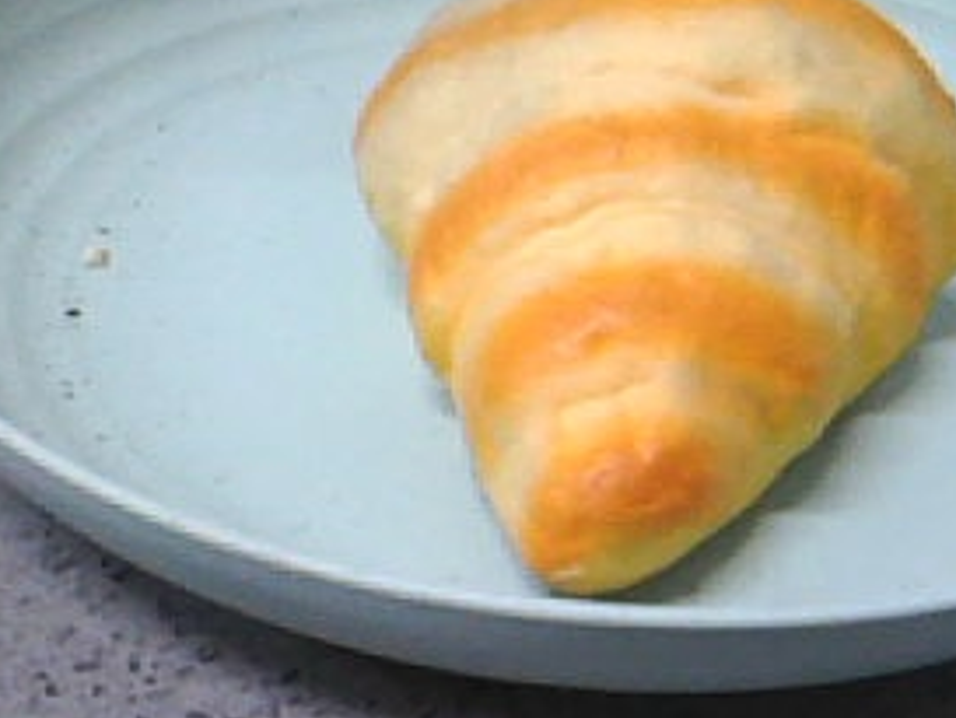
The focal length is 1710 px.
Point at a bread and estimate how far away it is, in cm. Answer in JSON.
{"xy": [667, 215], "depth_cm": 20.4}
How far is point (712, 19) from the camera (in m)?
0.217
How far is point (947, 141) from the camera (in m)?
0.230
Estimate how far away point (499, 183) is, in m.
0.212
